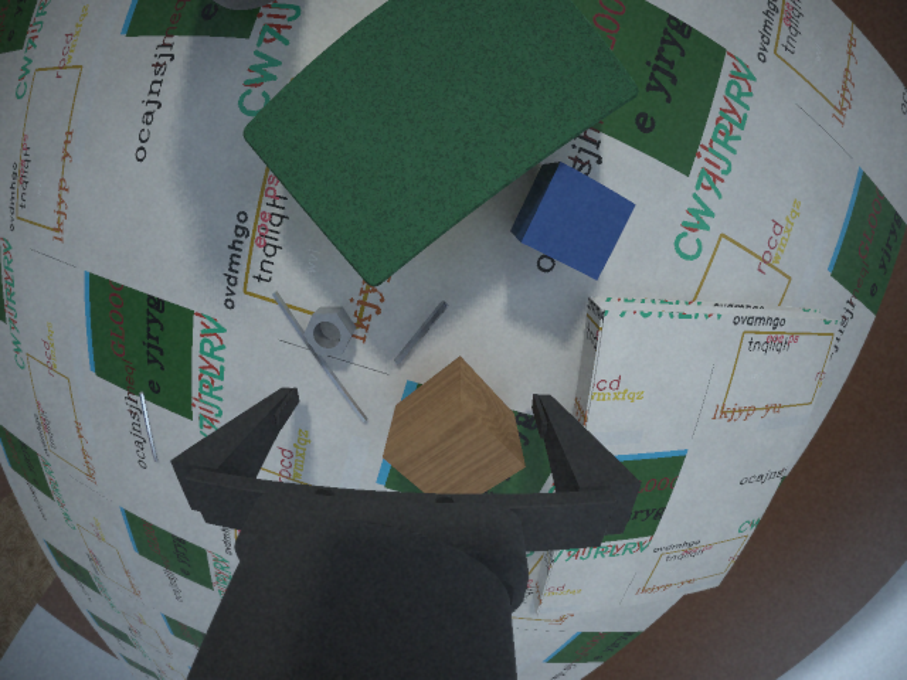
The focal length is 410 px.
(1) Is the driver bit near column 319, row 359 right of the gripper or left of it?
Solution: Left.
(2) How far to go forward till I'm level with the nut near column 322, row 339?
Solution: Roughly 0.8 centimeters.
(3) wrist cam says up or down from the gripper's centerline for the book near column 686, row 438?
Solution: Down.
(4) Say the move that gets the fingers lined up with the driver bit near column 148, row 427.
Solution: Left by 17.5 centimeters, down by 3.6 centimeters.
